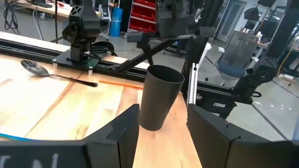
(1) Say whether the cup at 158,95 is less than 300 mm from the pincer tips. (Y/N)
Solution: Y
